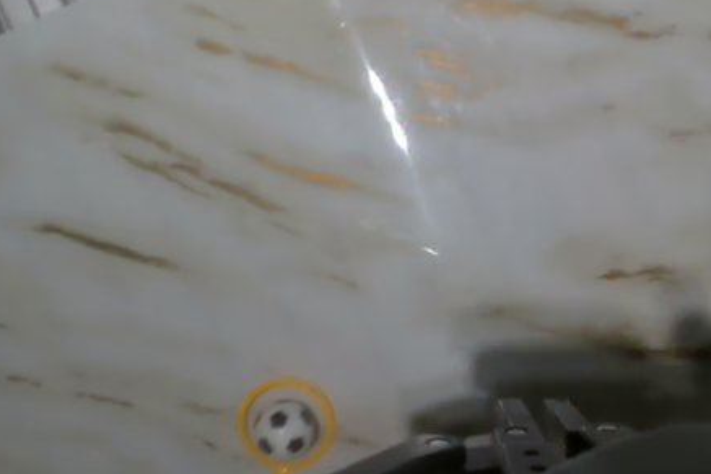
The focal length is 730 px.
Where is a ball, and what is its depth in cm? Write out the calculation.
Location: (285, 422)
Edge pixels: (252, 430), (318, 430)
Apparent size = 318 - 252 = 66 px
Real size: about 3.8 cm
Depth = focal length * real size / apparent size = 730 * 3.8 / 66 = 42.0 cm
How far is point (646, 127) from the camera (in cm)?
44.3
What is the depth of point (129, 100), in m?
0.453
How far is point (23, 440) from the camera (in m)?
0.468
